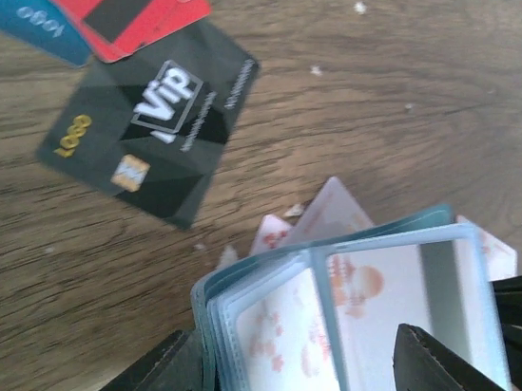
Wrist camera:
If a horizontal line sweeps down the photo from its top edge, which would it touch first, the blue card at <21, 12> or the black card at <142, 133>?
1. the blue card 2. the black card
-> 1
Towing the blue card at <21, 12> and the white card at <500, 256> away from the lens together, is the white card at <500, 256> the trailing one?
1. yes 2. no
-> 2
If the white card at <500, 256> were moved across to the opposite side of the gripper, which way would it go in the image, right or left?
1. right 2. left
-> 2
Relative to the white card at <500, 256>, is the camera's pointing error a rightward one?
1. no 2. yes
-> 1
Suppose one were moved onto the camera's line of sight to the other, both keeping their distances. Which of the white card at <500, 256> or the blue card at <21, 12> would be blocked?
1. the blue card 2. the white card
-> 2
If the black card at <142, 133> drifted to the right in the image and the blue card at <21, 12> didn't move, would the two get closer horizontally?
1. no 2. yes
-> 1
